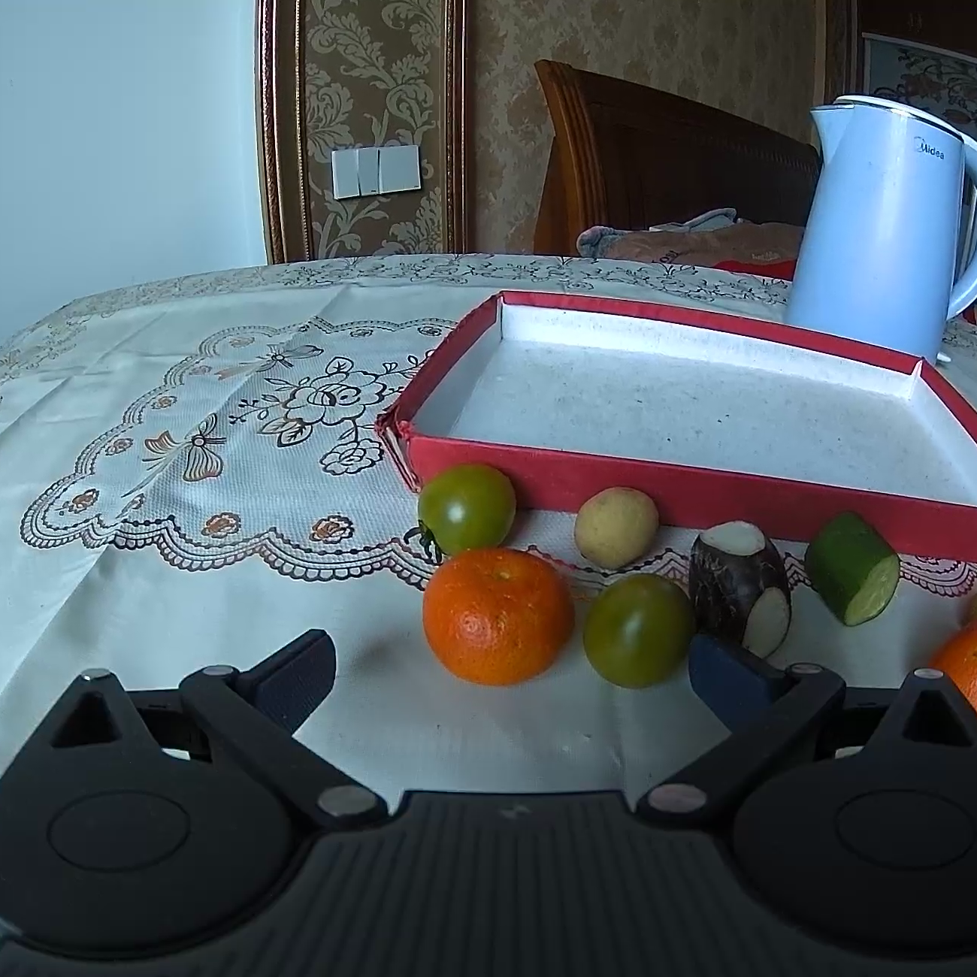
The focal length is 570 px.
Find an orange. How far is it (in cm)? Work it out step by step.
Position in the image: (496, 609)
Endpoints: (422, 617), (573, 617)
Span in the image = 573 − 422 = 151 px
Actual span ≈ 4.3 cm
Depth = focal length × actual span / span in the image = 570 × 4.3 / 151 = 16.2 cm
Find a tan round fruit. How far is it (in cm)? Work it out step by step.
Position in the image: (617, 520)
Endpoints: (596, 564), (634, 489)
Span in the image = √((634 − 596)² + (564 − 489)²) = 84 px
Actual span ≈ 2.9 cm
Depth = focal length × actual span / span in the image = 570 × 2.9 / 84 = 19.7 cm
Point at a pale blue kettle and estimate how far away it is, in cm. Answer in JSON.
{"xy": [880, 239], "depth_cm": 32.9}
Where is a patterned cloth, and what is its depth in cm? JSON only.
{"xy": [153, 432], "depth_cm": 27.7}
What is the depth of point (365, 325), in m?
0.41
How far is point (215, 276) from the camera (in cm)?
58.3
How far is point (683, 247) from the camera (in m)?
1.04
